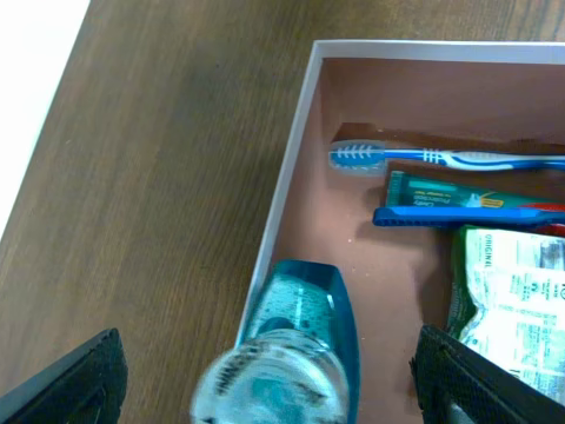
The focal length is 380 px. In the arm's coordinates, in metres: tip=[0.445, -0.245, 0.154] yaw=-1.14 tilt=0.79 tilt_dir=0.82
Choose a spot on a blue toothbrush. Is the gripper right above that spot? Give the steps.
Blue toothbrush: pixel (359, 157)
Spot straight below the gripper: (360, 329)
Offset right in the picture ~ 0.007 m
Offset up in the picture ~ 0.107 m
Picture right, in the arm's axes = (cos(yaw), sin(yaw)) = (cos(-1.14), sin(-1.14)) = (0.418, -0.909)
Picture up, in the arm's axes = (-sin(yaw), cos(yaw)) = (0.909, 0.418)
Move = offset right * picture right + offset up * picture up = 0.007 * (0.418, -0.909) + 0.107 * (0.909, 0.418) = (0.100, 0.038) m
Target = tip + move = (0.445, -0.245) + (0.100, 0.038) = (0.545, -0.207) m
Distance to move = sqrt(0.100**2 + 0.038**2) = 0.107 m
Lined up (within 0.02 m)? 0.107 >= 0.02, so no
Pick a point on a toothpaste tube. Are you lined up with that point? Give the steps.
Toothpaste tube: pixel (414, 190)
Spot straight below the gripper: (360, 329)
Offset right in the picture ~ 0.038 m
Offset up in the picture ~ 0.084 m
Picture right, in the arm's axes = (cos(yaw), sin(yaw)) = (cos(-1.14), sin(-1.14)) = (0.418, -0.909)
Picture up, in the arm's axes = (-sin(yaw), cos(yaw)) = (0.909, 0.418)
Move = offset right * picture right + offset up * picture up = 0.038 * (0.418, -0.909) + 0.084 * (0.909, 0.418) = (0.092, 0.001) m
Target = tip + move = (0.445, -0.245) + (0.092, 0.001) = (0.537, -0.244) m
Distance to move = sqrt(0.092**2 + 0.001**2) = 0.092 m
Lined up (within 0.02 m)? 0.092 >= 0.02, so no
